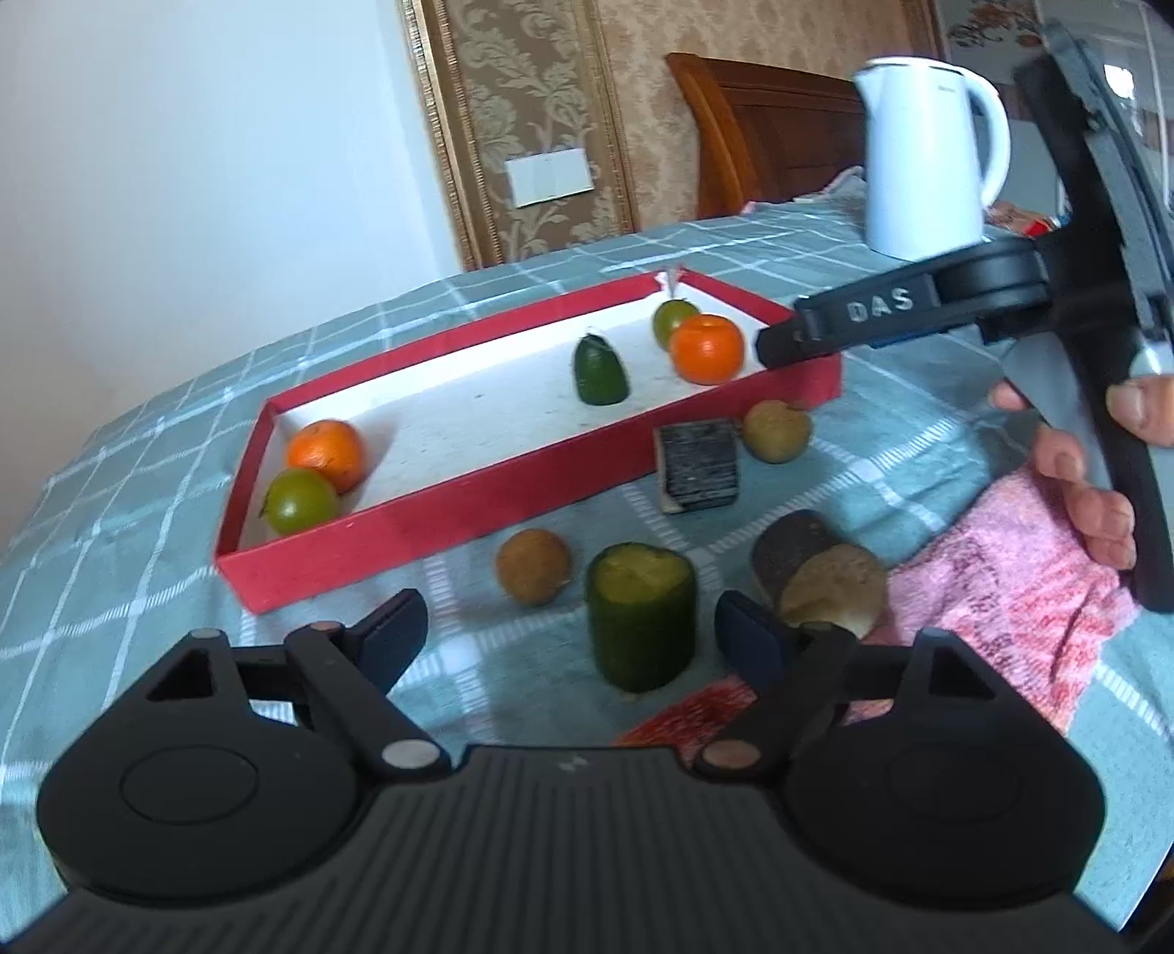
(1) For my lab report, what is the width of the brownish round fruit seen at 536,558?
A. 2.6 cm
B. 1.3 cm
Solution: A. 2.6 cm
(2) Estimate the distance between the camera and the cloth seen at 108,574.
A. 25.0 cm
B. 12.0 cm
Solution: A. 25.0 cm
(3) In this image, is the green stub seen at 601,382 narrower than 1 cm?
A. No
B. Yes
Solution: A. No
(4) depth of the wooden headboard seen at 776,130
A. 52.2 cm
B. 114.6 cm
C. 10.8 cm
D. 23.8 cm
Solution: B. 114.6 cm
